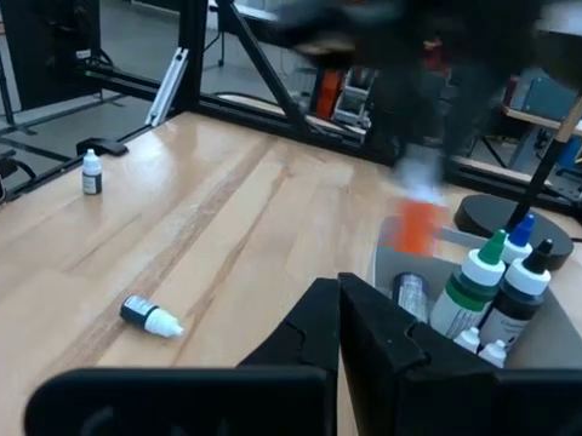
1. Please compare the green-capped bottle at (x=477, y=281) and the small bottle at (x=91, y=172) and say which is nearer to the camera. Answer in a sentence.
Of the green-capped bottle at (x=477, y=281) and the small bottle at (x=91, y=172), nearest the camera position is the green-capped bottle.
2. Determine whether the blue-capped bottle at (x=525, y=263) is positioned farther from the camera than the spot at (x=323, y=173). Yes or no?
no
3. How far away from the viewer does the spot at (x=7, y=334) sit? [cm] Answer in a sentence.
From the viewpoint of this photo, the spot at (x=7, y=334) is 26.7 cm away.
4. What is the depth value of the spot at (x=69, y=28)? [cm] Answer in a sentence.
Seen from the camera, the spot at (x=69, y=28) lies at a depth of 70.2 cm.
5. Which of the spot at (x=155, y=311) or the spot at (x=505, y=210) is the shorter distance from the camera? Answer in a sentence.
Between the spot at (x=155, y=311) and the spot at (x=505, y=210), the one more in the foreground is the spot at (x=155, y=311).
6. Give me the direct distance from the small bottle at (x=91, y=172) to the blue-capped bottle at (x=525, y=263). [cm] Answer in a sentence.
The 3D distance between the small bottle at (x=91, y=172) and the blue-capped bottle at (x=525, y=263) comes to 41.5 cm.
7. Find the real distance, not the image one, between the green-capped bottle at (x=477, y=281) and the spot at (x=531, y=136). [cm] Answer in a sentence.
distance from the green-capped bottle at (x=477, y=281) to the spot at (x=531, y=136) is roughly 243.4 cm
